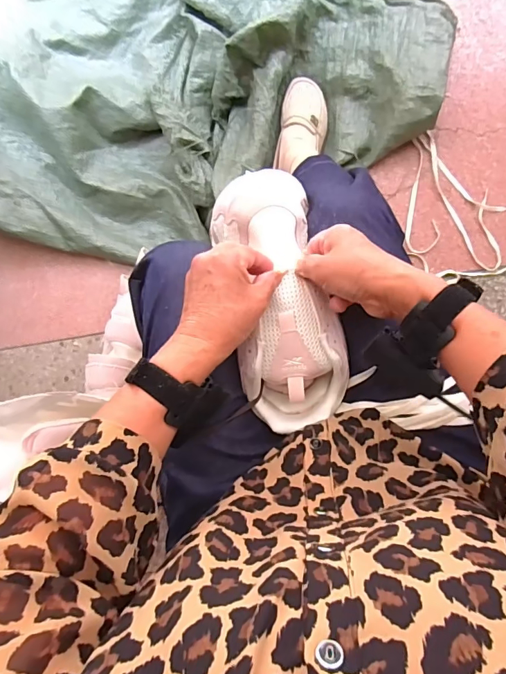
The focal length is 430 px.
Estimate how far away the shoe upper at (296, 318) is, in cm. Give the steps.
Edge pixels: (247, 171), (303, 429)
Physical size ≈ 26.6 cm
Size in the image = √((303 − 247)² + (429 − 171)²) = 264 px
Depth = focal length × physical size ÷ size in the image = 430 × 26.6 ÷ 264 = 43.3 cm
